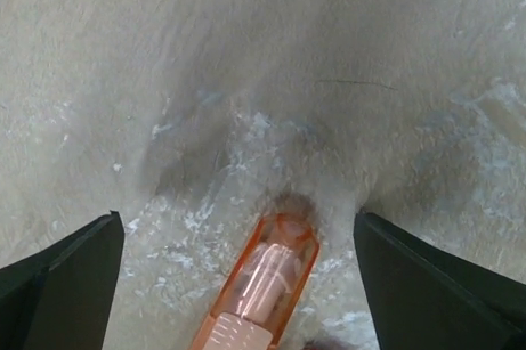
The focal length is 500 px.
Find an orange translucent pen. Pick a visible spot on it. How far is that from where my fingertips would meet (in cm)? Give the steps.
Where the fingertips would meet: pixel (239, 224), depth ≈ 14.6 cm
Orange translucent pen: pixel (263, 285), depth ≈ 15.2 cm
Ahead = object depth - fingertip depth = 15.2 - 14.6 = 0.6 cm
Right of the fingertips ≈ 0.7 cm
Down from the fingertips ≈ 2.0 cm
Straight-line distance = √(ahead² + right² + down²) = √(0.6² + 0.7² + 2.0²) = 2.2 cm
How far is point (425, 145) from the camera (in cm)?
14.2
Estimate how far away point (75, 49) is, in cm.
15.4
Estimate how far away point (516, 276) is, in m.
0.149
